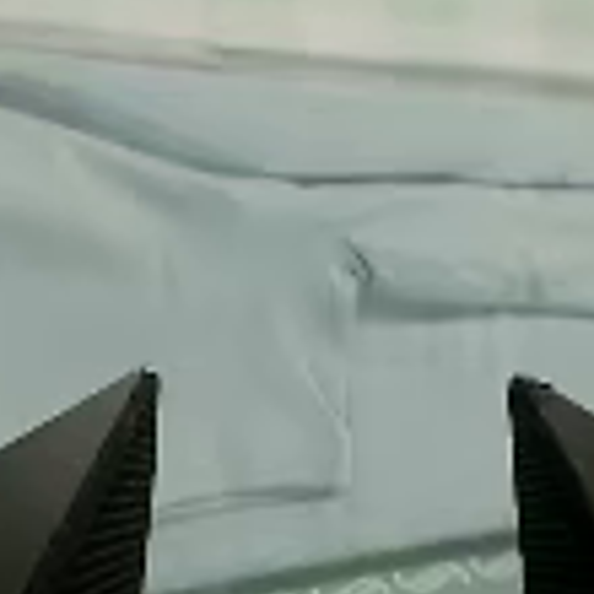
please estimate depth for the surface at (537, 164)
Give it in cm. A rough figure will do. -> 51 cm
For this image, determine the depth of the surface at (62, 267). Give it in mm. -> 403 mm
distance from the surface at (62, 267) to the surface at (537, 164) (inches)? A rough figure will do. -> 8 in
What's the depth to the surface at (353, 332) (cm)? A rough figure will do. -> 46 cm
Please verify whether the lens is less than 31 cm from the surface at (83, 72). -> no
